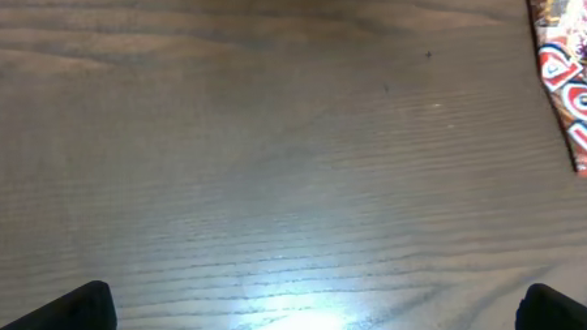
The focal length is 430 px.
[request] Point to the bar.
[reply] (583, 67)
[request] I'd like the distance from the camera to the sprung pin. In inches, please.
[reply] Not in view.
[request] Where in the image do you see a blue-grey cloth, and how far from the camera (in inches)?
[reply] Can't see any blue-grey cloth.
